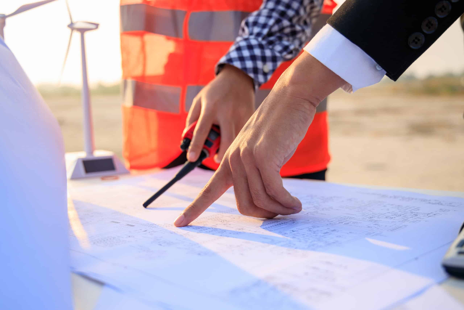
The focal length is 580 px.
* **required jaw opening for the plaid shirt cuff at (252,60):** 3.6 in.
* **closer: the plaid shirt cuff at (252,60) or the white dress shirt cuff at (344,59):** The white dress shirt cuff.
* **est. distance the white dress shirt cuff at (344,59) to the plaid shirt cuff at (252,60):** 12.9 in.
